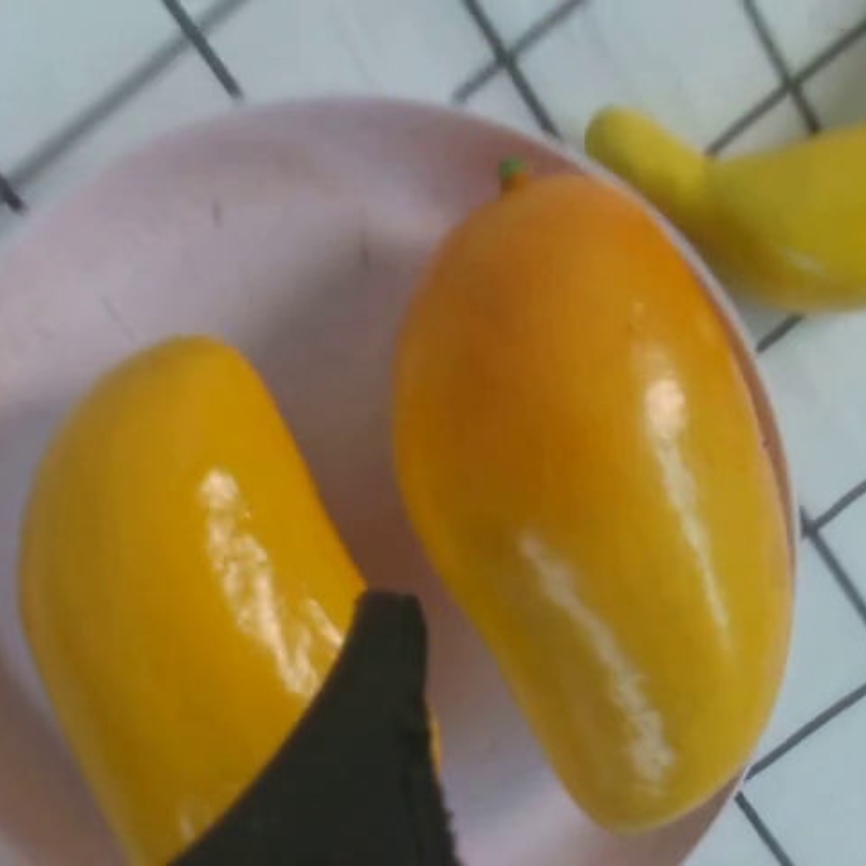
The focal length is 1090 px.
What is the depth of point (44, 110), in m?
0.23
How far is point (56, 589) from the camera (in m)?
0.19
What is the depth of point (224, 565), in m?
0.19
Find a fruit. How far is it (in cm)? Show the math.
Location: (192, 585)
Edge pixels: (38, 664), (329, 522)
Apparent size = √((329 − 38)² + (664 − 522)²) = 324 px
True size ≈ 5.9 cm
Distance from the camera = focal length × true size / apparent size = 1090 × 5.9 / 324 = 19.8 cm
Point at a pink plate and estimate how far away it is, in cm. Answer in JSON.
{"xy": [275, 230], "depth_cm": 23.3}
